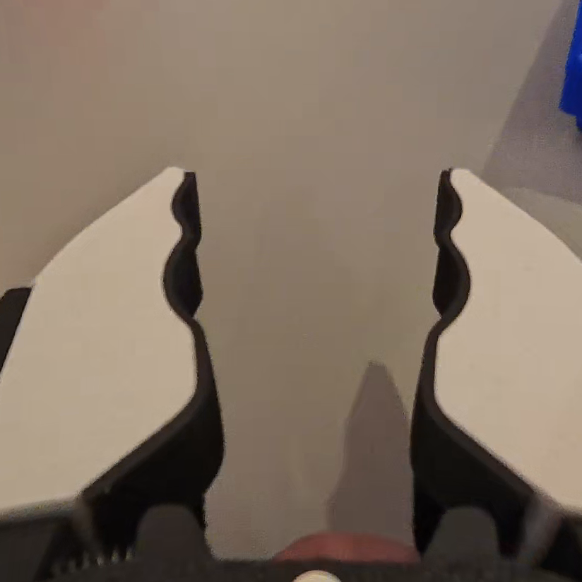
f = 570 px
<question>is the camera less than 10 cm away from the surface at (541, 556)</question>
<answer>yes</answer>
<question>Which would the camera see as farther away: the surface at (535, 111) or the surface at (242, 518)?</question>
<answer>the surface at (535, 111)</answer>
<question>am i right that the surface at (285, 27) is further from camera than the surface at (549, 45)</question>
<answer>yes</answer>
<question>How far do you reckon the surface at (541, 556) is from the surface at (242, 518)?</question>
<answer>13 cm</answer>
